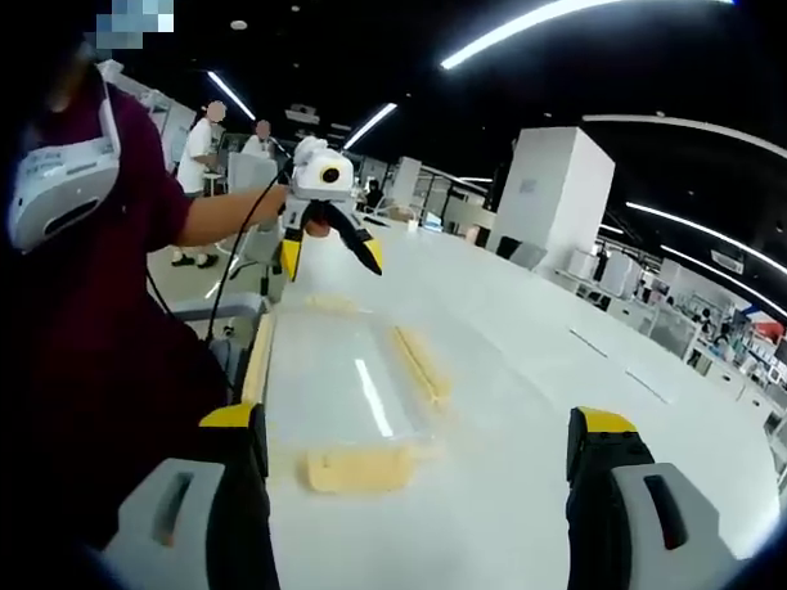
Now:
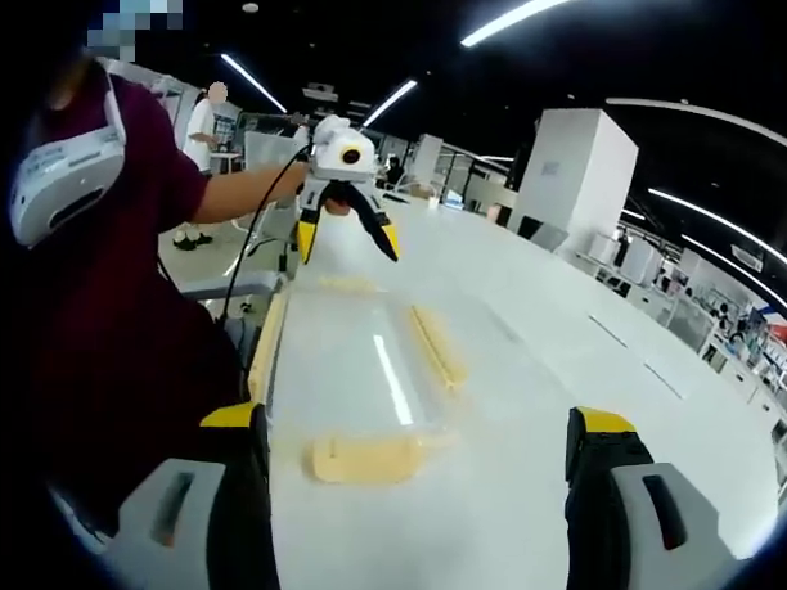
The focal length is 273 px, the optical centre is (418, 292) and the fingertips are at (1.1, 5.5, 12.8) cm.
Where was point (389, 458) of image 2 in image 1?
[381, 467]
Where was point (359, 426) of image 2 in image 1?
[350, 438]
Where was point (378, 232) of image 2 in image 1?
[361, 247]
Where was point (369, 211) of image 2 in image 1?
[350, 228]
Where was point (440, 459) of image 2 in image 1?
[429, 470]
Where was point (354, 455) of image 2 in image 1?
[347, 465]
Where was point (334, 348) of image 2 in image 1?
[321, 367]
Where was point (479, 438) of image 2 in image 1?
[466, 449]
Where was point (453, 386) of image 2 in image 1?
[438, 400]
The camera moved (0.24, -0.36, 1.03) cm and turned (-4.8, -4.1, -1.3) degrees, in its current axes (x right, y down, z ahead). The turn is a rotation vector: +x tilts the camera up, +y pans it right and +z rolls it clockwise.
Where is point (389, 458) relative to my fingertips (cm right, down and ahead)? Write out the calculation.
Match in image 1: (381, 467)
Lens distortion: too large to triangulate
Estimated depth ~ 14.0 cm
Right of the camera ~ -1.7 cm
Down from the camera ~ 9.9 cm
Offset = (right, down, depth) - fingertips = (-1.7, 9.9, 14.0) - (1.1, 5.5, 12.8) = (-2.8, 4.4, 1.2) cm
Between the fingers? no
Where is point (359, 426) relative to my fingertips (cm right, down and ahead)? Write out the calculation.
Match in image 1: (350, 438)
Lens distortion: too large to triangulate
Estimated depth ~ 15.7 cm
Right of the camera ~ -3.8 cm
Down from the camera ~ 8.6 cm
Offset = (right, down, depth) - fingertips = (-3.8, 8.6, 15.7) - (1.1, 5.5, 12.8) = (-4.9, 3.1, 2.9) cm
Between the fingers? no
